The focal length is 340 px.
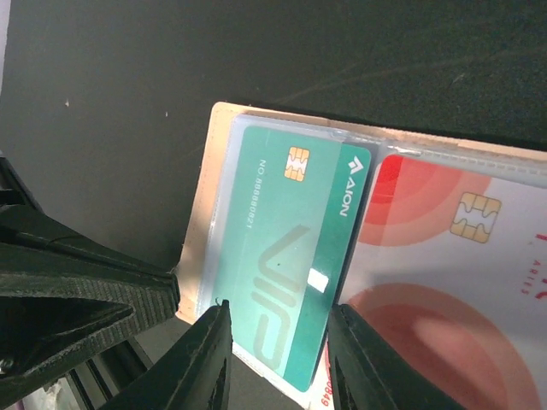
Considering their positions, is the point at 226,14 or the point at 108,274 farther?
the point at 226,14

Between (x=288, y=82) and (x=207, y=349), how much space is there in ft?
0.338

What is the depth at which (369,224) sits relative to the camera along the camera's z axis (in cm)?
10.0

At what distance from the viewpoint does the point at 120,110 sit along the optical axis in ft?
0.733

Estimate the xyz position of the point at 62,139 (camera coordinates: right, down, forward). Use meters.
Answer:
(-0.183, -0.059, 0.293)

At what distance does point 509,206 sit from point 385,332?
4.8 cm

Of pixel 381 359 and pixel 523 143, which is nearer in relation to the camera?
pixel 381 359

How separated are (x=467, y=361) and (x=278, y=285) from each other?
6.1cm

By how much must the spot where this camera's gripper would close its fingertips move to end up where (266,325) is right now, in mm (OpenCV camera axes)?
(-4, 11, 29)

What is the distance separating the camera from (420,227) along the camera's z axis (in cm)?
9.1

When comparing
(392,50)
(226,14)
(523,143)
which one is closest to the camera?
(523,143)

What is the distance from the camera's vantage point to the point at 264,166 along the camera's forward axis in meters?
0.125

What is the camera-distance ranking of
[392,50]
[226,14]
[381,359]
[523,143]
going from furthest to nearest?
[226,14]
[392,50]
[523,143]
[381,359]

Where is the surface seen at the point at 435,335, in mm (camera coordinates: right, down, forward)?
(44, 35, 89)

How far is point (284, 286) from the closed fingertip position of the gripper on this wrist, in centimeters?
2.4

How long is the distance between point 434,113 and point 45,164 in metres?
0.349

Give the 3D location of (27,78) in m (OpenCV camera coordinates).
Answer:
(-0.268, -0.142, 0.366)

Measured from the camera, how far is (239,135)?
135mm

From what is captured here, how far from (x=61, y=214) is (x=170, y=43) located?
0.640 feet

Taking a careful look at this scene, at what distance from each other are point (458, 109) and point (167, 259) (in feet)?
0.503

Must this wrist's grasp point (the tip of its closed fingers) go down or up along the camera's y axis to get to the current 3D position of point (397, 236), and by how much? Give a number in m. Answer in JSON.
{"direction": "up", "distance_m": 0.025}

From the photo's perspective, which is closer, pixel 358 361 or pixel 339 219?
pixel 358 361

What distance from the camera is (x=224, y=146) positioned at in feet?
0.492

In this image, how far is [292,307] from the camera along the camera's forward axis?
0.117 metres

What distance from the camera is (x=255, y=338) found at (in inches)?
5.06

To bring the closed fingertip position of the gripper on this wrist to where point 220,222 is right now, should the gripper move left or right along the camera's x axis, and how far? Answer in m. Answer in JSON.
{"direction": "left", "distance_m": 0.024}

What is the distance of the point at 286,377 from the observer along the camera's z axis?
0.390 ft
